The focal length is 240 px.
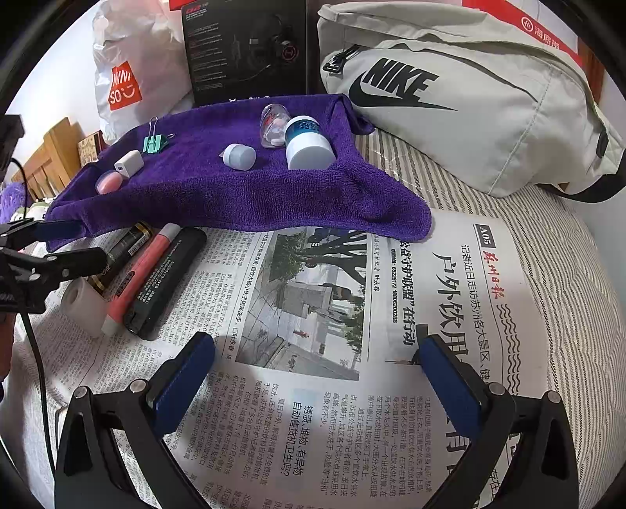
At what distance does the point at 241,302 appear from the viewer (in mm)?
124

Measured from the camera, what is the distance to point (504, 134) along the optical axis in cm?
13.7

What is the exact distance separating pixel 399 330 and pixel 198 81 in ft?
1.52

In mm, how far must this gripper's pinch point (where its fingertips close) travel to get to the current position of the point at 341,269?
37

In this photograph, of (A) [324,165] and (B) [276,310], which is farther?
(A) [324,165]

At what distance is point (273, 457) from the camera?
0.250ft

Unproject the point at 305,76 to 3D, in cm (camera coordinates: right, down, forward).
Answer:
(-2.0, -28.8, 28.0)

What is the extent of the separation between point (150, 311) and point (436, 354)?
0.14m

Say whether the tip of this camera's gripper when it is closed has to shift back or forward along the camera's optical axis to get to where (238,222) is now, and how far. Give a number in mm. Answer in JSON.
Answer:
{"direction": "forward", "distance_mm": 22}

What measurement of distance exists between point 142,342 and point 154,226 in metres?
0.10

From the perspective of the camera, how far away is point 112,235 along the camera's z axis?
15.9cm

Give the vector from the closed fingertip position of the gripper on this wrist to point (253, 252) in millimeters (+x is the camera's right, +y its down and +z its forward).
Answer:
(-41, -45, 15)

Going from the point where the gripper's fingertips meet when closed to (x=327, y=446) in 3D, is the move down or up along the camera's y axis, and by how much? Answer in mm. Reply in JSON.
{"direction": "down", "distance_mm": 39}

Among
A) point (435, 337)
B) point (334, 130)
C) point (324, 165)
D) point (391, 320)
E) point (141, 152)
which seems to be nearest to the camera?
point (435, 337)

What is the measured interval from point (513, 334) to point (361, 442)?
105 mm

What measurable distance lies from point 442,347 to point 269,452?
8.6 centimetres

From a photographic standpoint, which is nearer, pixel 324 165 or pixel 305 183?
pixel 305 183

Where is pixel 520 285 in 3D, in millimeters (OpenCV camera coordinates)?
(136, 12, 119)

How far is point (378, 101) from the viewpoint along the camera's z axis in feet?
0.74

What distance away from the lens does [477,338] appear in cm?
10.6

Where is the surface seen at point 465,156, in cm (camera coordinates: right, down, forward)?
(14.2, -10.6, 18.3)

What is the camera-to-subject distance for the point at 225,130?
0.26 metres

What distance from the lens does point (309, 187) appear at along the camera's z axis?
0.440ft

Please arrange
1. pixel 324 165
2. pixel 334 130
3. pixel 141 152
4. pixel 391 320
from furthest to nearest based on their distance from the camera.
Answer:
pixel 141 152 > pixel 334 130 > pixel 324 165 > pixel 391 320

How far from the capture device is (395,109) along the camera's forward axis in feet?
0.70

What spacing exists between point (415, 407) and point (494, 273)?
0.10 m

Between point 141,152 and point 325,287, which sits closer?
point 325,287
